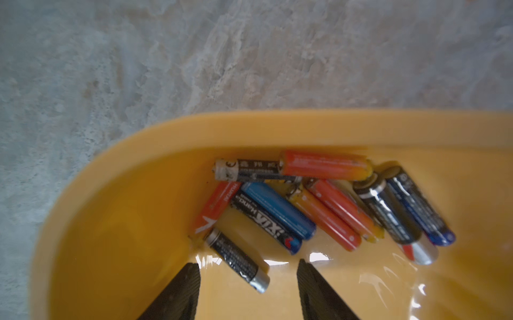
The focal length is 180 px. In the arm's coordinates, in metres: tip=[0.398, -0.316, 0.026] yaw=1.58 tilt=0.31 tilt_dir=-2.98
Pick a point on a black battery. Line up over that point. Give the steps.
Black battery: at (236, 257)
Where the gripper would land: (251, 260)
Offset right in the picture ≈ -0.009 m
Offset up in the picture ≈ 0.002 m
Picture right, in the arm's axes = (cos(yaw), sin(yaw)) = (cos(1.58), sin(1.58)) = (-0.009, 1.000)
Picture up, in the arm's axes = (-sin(yaw), cos(yaw)) = (-1.000, -0.009)
Move = offset right × picture right + offset up × picture up = -0.009 × (-0.009, 1.000) + 0.002 × (-1.000, -0.009) = (-0.002, -0.009) m
Goal = tip + move = (0.398, -0.316) + (-0.002, -0.009) = (0.396, -0.325) m
Length of the move = √((-0.002)² + (-0.009)²) = 0.009 m
Lined up before the move (within 0.02 m)? 0.009 < 0.02, so yes
